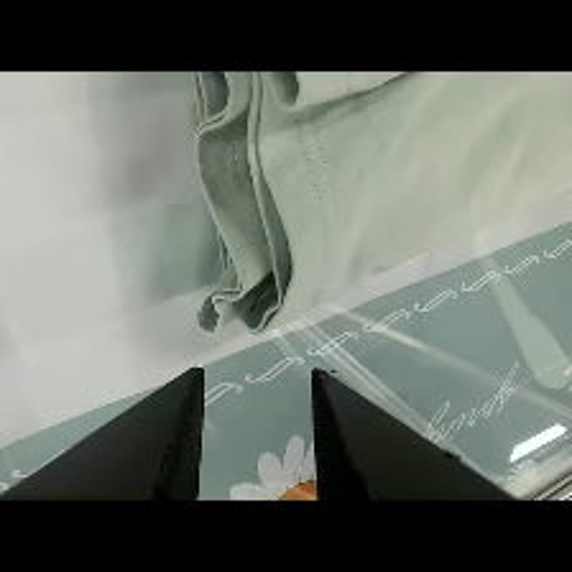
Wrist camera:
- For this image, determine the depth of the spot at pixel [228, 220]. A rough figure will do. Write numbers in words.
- Twenty-three centimetres
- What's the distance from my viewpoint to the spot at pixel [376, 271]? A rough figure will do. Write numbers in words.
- Twenty-nine centimetres
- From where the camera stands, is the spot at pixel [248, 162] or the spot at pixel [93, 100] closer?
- The spot at pixel [93, 100]
